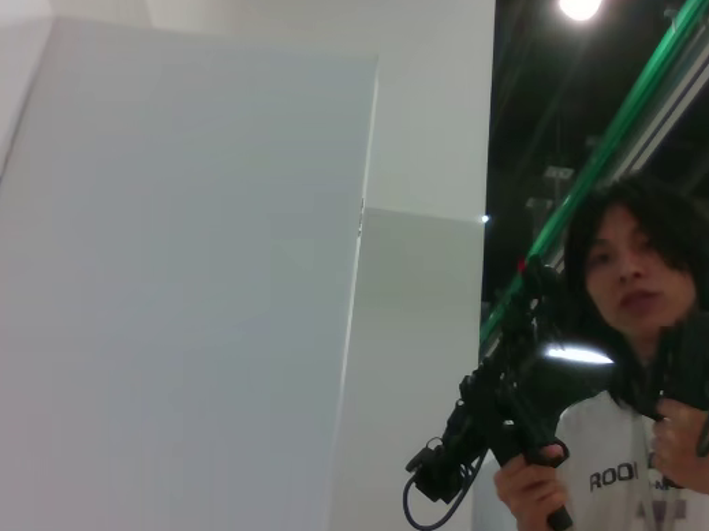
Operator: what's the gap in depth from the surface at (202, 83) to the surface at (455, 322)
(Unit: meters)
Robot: 1.04 m
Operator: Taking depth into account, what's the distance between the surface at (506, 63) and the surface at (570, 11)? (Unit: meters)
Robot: 0.70 m
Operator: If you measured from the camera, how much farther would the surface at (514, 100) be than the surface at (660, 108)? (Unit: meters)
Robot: 1.33 m
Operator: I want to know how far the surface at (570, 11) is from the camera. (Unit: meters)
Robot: 3.92 m
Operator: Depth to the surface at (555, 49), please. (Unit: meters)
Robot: 4.38 m
